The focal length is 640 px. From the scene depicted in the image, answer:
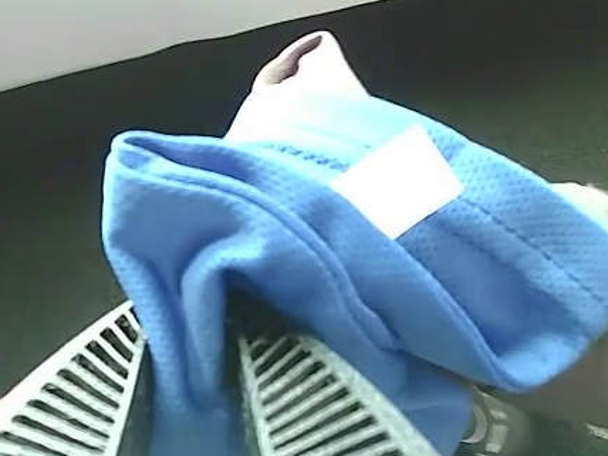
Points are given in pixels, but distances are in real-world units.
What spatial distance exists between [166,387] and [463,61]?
439mm

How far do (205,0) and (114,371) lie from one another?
0.481 m

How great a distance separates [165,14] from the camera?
540 millimetres

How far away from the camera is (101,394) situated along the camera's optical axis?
0.098 m

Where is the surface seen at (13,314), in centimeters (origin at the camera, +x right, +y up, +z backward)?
(-23.0, -6.9, -49.7)

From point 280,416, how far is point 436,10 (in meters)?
0.492

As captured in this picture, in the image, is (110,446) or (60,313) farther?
(60,313)

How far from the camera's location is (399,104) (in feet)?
1.609

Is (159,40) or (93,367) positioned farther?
(159,40)

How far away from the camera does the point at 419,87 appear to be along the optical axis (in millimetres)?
495

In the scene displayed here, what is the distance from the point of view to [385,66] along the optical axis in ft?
1.676

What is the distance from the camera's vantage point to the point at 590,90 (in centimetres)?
47.2

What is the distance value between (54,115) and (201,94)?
0.143 m

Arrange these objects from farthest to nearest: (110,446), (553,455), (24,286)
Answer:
1. (24,286)
2. (553,455)
3. (110,446)

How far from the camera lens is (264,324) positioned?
0.119 metres

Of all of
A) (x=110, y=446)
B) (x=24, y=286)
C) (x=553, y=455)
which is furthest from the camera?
(x=24, y=286)

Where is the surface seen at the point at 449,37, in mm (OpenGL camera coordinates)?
(113, 149, -515)

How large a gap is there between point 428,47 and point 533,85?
0.084 meters

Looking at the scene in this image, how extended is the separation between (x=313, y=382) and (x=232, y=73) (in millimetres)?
490

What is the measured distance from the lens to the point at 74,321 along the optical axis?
47.9 cm

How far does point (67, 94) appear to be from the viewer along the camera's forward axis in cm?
58.7

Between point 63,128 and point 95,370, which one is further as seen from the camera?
point 63,128

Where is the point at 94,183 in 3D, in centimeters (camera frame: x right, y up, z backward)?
(-17.9, 3.7, -53.8)
